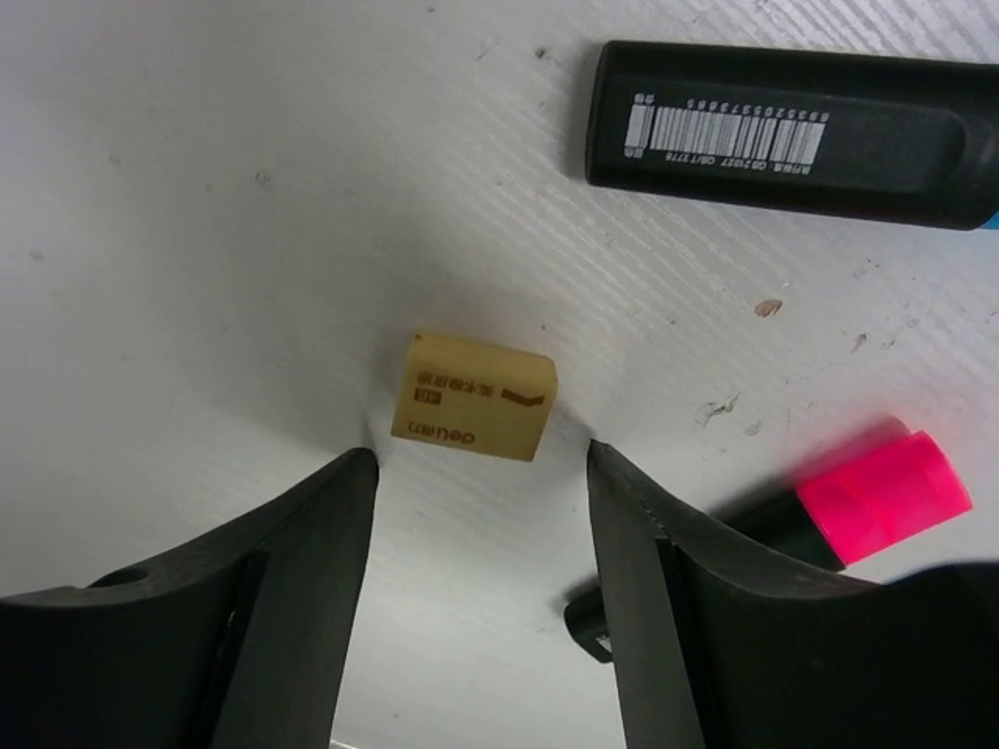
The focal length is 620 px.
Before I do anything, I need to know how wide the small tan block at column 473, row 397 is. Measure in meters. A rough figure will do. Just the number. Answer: 0.03
